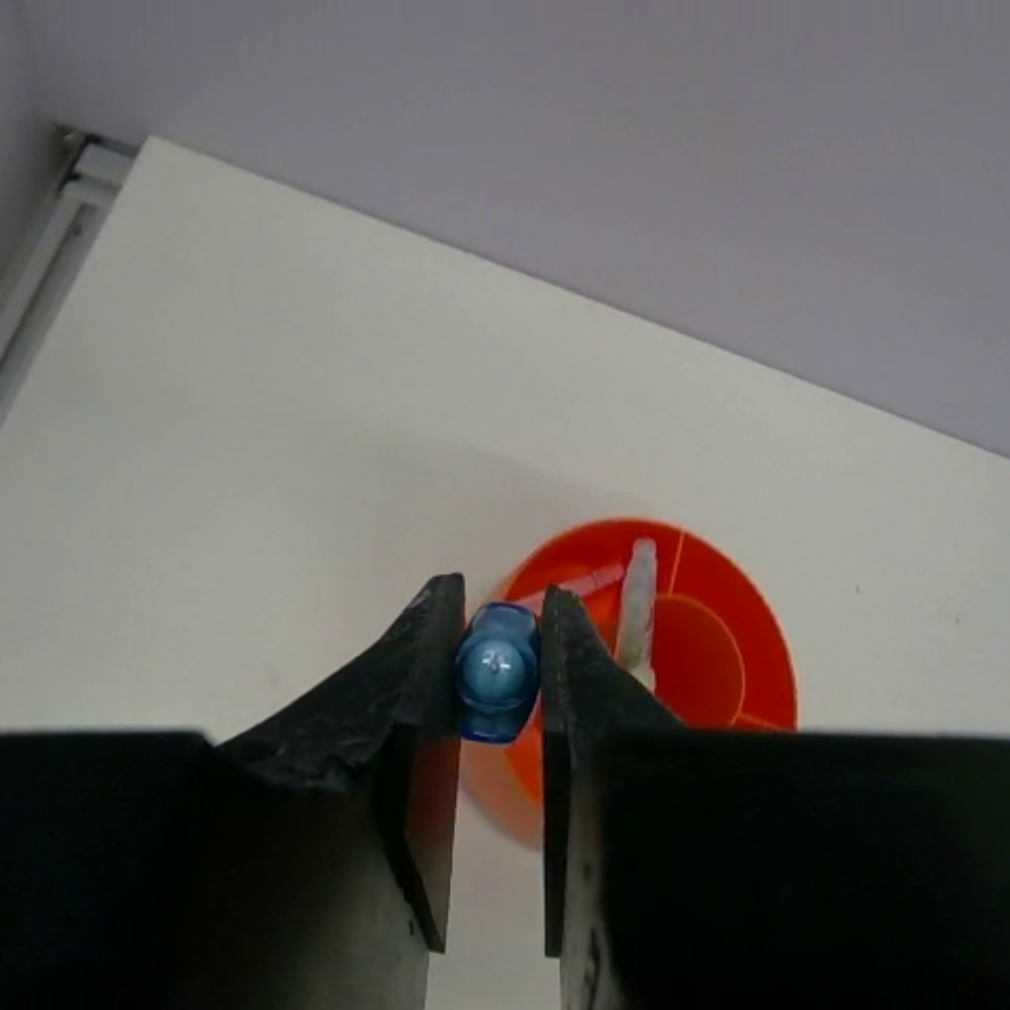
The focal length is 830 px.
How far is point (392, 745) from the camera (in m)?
0.077
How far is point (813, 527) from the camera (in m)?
0.542
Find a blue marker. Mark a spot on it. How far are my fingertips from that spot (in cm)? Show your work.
Where the fingertips would meet: pixel (502, 605), depth ≈ 14.9 cm
Blue marker: pixel (501, 647), depth ≈ 11.4 cm
Forward = object depth − fingertip depth = 11.4 − 14.9 = -3.5 cm
Right of the fingertips ≈ 0.1 cm
Down from the fingertips ≈ 0.2 cm
Straight-line distance = √(forward² + right² + down²) = √((-3.5)² + 0.1² + 0.2²) = 3.5 cm
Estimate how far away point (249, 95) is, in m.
0.442
